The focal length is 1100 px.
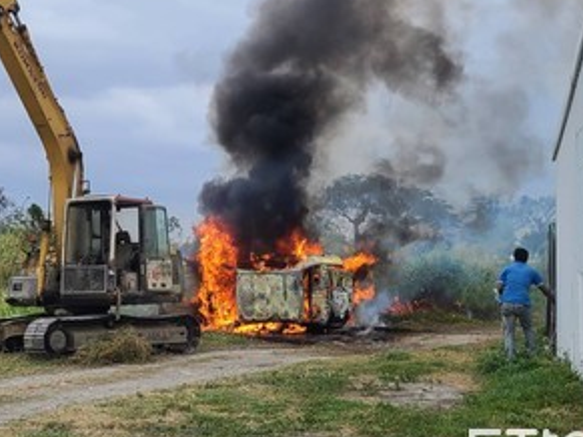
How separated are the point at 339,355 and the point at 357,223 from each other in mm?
14940

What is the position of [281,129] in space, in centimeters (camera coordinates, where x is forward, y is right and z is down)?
(3265, -30, -264)

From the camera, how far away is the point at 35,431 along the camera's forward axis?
10272mm

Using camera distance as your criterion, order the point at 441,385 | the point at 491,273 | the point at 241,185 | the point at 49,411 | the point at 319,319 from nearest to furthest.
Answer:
the point at 49,411, the point at 441,385, the point at 319,319, the point at 241,185, the point at 491,273

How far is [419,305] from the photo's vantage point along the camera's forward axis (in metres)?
34.2

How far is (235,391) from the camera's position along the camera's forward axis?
13533 millimetres

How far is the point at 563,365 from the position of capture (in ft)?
49.3

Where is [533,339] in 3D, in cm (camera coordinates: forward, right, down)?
(1656, 359, 180)

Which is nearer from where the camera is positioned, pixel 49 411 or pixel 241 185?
pixel 49 411

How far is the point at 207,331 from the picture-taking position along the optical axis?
26169 mm

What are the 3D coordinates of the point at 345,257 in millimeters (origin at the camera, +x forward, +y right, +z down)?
(31928, 1554, 1127)

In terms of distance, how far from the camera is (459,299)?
1400 inches

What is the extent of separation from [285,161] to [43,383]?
18397 millimetres

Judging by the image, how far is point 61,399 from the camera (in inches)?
523

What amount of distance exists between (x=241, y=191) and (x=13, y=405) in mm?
19046

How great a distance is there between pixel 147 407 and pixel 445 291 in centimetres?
2464

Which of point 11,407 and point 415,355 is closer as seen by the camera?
point 11,407

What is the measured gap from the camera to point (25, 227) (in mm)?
34319

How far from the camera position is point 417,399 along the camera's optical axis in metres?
13.0

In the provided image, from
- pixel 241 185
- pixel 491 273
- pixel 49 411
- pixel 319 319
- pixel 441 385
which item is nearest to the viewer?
pixel 49 411

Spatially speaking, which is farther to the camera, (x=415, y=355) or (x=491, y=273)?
(x=491, y=273)

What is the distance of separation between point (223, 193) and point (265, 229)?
1.88 metres

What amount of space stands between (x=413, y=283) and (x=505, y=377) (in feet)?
66.8
